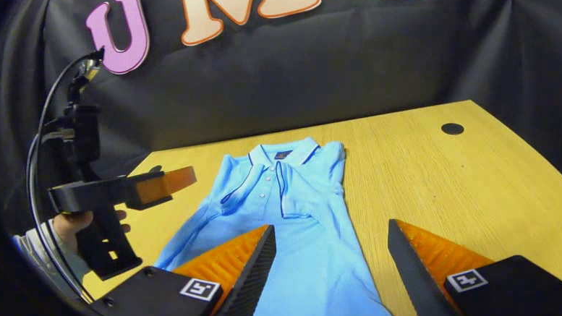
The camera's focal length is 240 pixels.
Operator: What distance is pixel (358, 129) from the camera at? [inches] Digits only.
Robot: 21.5
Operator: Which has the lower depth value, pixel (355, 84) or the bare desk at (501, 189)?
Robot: bare desk at (501, 189)
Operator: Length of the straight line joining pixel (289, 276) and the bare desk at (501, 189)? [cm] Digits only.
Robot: 36.5
